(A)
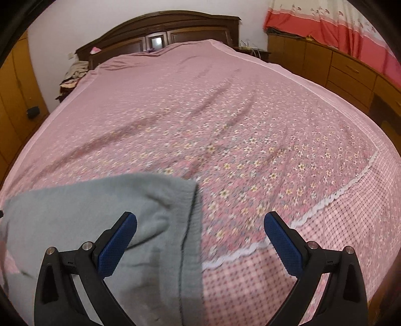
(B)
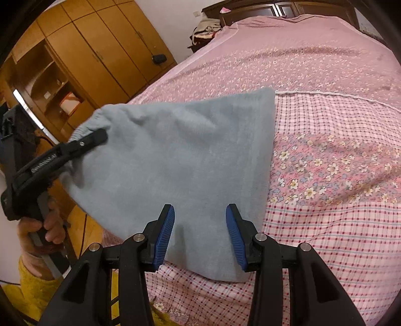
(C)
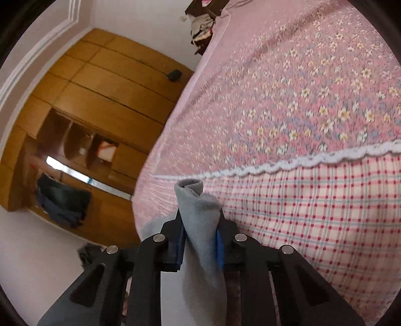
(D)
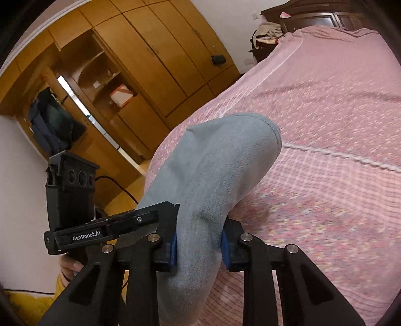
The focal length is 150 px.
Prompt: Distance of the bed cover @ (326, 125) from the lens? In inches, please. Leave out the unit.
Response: 6.6

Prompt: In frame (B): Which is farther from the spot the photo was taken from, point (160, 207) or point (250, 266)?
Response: point (160, 207)

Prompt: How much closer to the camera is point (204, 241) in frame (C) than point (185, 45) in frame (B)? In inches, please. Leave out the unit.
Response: 71.3

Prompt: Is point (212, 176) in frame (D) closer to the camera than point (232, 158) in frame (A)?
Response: Yes

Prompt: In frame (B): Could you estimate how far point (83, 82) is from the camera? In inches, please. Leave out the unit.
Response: 46.9

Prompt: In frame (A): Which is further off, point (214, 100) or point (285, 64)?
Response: point (285, 64)

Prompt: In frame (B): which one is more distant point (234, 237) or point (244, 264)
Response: point (234, 237)

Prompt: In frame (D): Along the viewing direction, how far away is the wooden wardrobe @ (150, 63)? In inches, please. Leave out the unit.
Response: 55.8

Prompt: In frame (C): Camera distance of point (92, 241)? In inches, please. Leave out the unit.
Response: 61.5

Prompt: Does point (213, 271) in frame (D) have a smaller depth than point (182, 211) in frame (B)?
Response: Yes

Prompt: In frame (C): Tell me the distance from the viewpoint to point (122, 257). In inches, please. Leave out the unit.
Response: 2.6

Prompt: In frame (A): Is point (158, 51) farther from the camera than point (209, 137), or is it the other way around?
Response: point (158, 51)

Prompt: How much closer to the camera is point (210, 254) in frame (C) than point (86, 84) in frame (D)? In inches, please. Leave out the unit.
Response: 49.0

